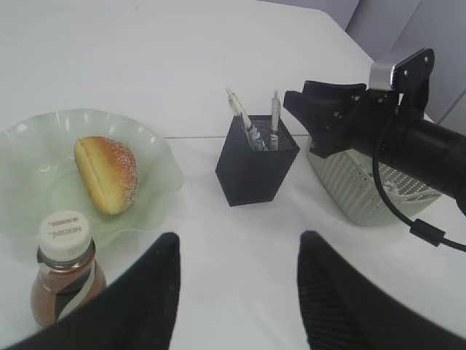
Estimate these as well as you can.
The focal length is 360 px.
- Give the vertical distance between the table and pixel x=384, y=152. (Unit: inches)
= 7.2
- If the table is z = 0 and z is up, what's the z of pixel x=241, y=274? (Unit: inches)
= 0.0
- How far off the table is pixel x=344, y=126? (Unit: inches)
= 7.3
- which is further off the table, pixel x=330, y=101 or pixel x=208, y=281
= pixel x=330, y=101
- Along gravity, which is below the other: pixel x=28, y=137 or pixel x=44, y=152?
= pixel x=44, y=152
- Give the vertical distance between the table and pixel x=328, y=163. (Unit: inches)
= 1.9
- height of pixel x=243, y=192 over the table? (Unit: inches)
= 1.2
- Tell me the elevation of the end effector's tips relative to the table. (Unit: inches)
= 11.1
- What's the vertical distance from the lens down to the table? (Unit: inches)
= 15.2
